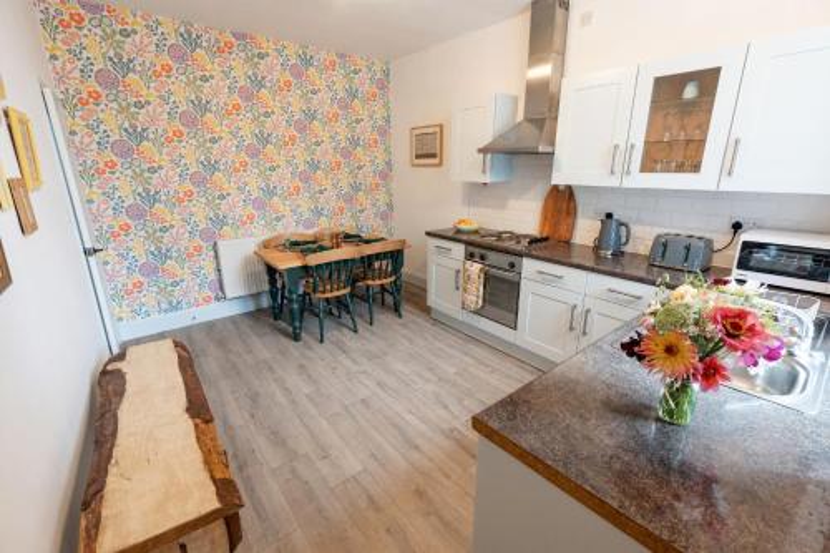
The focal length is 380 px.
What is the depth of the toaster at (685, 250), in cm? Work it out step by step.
Opposite edges: (650, 248), (712, 255)
Real size ≈ 37.8 cm
Apparent size = √((712 − 650)² + (255 − 248)²) = 62 px
Distance from the camera = focal length × real size / apparent size = 380 × 37.8 / 62 = 231.7 cm
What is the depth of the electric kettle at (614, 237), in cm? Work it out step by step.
Opposite edges: (612, 212), (612, 256)
Real size ≈ 30.9 cm
Apparent size = 256 − 212 = 44 px
Distance from the camera = focal length × real size / apparent size = 380 × 30.9 / 44 = 266.9 cm
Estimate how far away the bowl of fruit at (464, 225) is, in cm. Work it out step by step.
Opposite edges: (453, 225), (478, 225)
Real size ≈ 24.2 cm
Apparent size = 478 − 453 = 25 px
Distance from the camera = focal length × real size / apparent size = 380 × 24.2 / 25 = 367.8 cm
